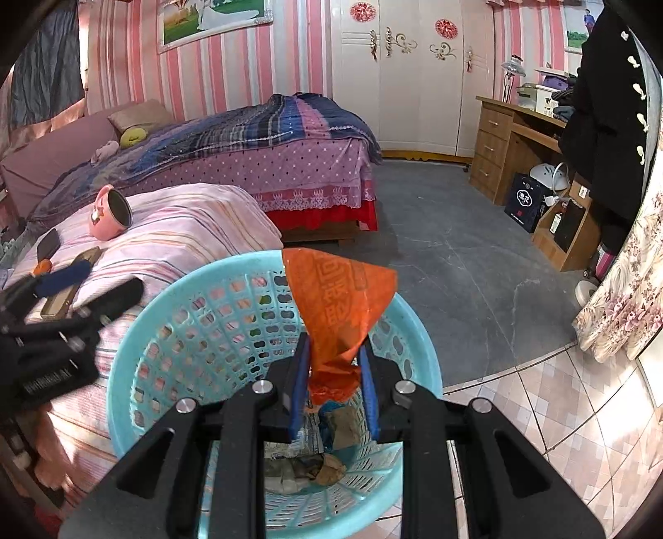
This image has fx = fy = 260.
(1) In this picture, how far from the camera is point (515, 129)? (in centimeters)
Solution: 109.4 centimeters from the camera.
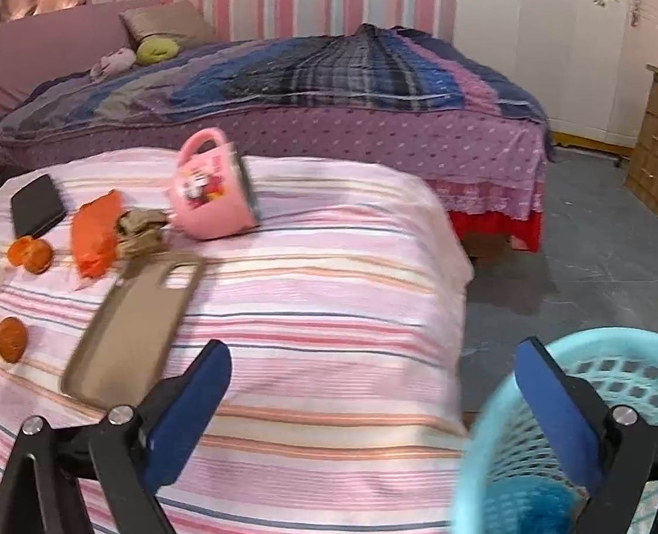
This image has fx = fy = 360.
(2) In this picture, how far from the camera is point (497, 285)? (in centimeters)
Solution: 96.1 centimeters from the camera.
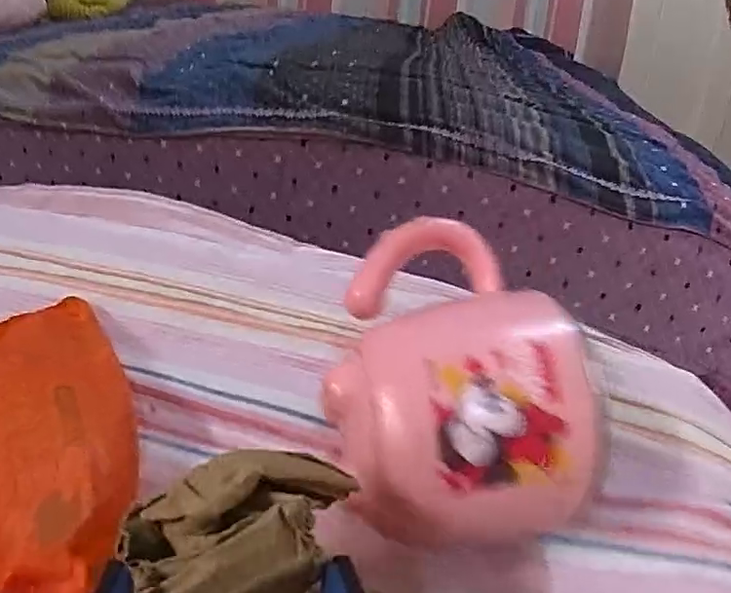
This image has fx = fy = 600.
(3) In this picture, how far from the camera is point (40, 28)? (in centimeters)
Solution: 121.8 centimeters from the camera.
